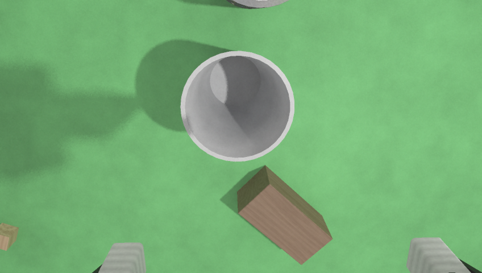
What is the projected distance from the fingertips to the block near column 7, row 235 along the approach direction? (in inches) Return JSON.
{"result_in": 9.2}

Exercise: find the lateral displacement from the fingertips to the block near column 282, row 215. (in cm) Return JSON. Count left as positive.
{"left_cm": -3.3}

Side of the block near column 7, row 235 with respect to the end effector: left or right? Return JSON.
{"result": "left"}

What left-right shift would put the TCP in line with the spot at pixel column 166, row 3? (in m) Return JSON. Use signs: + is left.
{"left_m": 0.072}

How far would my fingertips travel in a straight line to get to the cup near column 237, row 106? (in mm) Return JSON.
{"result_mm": 253}

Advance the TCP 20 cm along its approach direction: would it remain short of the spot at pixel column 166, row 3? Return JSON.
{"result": true}

